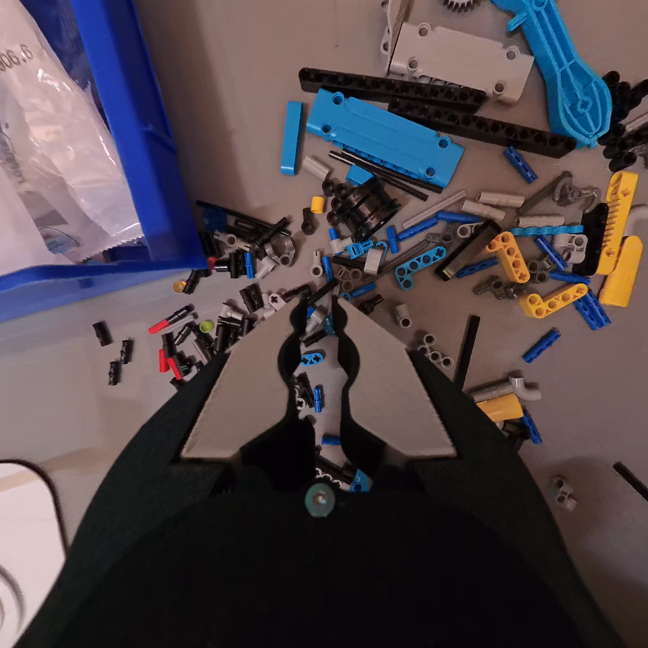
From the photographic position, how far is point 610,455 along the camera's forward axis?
17.3cm

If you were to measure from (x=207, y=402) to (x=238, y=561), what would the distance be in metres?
0.04

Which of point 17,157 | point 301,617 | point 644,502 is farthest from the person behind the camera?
point 644,502

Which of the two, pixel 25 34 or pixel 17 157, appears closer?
pixel 25 34

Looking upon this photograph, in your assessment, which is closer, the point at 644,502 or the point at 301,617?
the point at 301,617

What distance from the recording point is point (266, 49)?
16.0 cm

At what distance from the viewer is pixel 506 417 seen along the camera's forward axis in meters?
0.17

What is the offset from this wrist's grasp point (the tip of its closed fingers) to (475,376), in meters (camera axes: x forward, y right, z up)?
(0.021, 0.096, -0.048)

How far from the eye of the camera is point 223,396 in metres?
0.08

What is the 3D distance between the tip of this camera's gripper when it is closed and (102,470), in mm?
208

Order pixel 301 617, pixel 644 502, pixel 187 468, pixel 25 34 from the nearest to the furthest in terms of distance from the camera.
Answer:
pixel 301 617 < pixel 187 468 < pixel 25 34 < pixel 644 502

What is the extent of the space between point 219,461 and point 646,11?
28.9 centimetres

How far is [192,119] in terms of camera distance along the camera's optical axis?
0.17 metres

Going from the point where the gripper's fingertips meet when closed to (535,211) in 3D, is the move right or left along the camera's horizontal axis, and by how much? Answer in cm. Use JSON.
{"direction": "right", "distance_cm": 12.4}

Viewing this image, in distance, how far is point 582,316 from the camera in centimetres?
16.4

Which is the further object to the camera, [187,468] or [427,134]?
[427,134]

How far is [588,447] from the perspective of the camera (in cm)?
17.3

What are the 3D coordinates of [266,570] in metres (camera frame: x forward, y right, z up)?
(0.043, -0.009, -0.039)

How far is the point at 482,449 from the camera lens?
0.06 metres

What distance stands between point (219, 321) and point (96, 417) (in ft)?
0.39

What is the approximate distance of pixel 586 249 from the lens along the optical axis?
154 millimetres

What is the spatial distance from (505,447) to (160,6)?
0.28 metres

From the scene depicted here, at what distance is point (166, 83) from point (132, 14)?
0.03 meters

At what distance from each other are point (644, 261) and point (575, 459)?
0.416 ft

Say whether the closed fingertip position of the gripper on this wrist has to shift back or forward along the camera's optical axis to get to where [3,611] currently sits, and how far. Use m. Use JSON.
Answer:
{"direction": "forward", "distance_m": 0.055}

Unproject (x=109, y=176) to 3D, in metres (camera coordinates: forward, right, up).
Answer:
(0.135, -0.107, 0.074)

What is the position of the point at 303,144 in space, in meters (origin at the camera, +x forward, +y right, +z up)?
(0.164, -0.012, 0.109)
